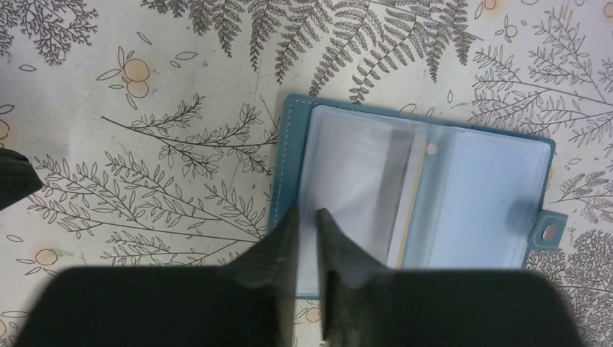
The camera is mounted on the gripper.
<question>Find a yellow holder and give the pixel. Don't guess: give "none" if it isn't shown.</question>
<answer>none</answer>
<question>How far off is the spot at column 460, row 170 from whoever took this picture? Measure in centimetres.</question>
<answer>17.4 centimetres</answer>
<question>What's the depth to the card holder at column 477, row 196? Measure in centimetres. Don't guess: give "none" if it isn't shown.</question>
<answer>17.8 centimetres</answer>
